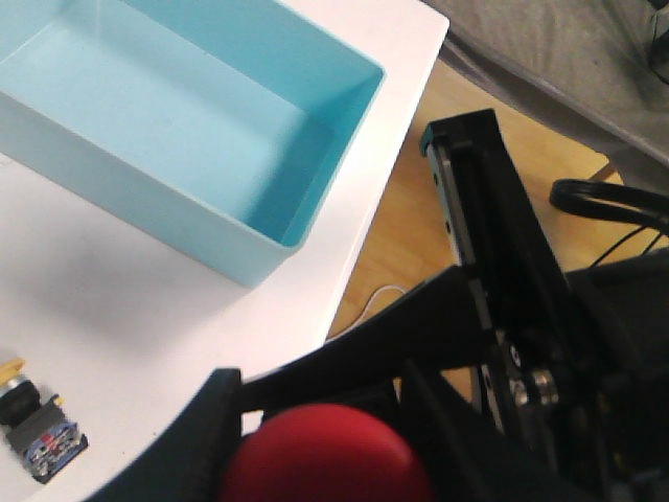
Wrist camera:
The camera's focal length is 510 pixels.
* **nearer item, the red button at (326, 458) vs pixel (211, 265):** The red button at (326, 458)
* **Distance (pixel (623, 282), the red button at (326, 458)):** 4 in
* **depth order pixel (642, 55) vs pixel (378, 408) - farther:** Pixel (642, 55)
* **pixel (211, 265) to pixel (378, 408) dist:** 13 in
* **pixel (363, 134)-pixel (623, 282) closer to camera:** Pixel (623, 282)
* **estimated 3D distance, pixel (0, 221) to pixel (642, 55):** 45 in
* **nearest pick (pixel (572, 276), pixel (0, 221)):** Pixel (572, 276)
